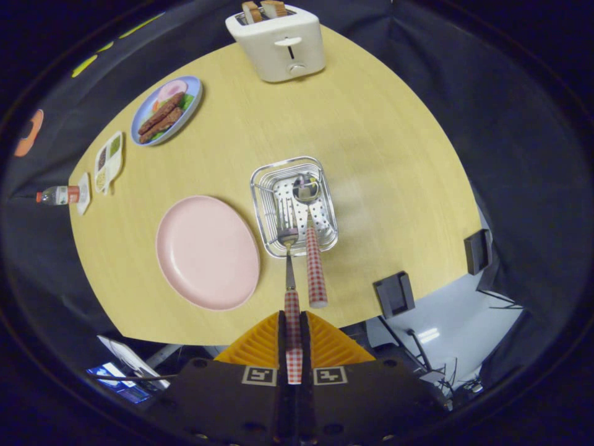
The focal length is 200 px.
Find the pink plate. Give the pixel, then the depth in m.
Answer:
(206,251), 0.313 m

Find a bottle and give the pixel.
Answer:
[57,195]

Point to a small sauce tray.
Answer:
[107,161]

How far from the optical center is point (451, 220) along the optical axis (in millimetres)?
273

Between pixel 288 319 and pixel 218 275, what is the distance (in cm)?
22.9

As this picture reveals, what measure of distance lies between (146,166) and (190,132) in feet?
0.430

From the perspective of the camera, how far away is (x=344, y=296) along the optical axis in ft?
0.989

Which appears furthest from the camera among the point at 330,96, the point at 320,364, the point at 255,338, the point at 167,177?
the point at 167,177

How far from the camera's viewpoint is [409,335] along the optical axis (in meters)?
1.006

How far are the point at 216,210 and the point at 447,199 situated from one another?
0.392 m

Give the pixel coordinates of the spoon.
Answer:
(312, 248)

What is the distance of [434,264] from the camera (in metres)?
0.281

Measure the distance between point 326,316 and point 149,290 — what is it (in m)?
0.398

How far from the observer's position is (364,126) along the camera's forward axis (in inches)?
11.02

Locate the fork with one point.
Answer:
(289, 273)

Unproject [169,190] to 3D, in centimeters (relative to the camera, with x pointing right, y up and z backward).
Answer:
(-24.1, 7.2, -31.8)

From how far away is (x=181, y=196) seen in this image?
31.6cm

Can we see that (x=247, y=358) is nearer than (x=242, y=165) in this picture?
Yes

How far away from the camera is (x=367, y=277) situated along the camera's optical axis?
29.5cm

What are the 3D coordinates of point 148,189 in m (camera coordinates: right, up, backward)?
(-0.307, 0.080, -0.322)

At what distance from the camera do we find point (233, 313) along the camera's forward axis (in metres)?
0.324

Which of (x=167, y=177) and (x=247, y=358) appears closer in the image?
(x=247, y=358)

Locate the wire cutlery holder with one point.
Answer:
[265, 185]
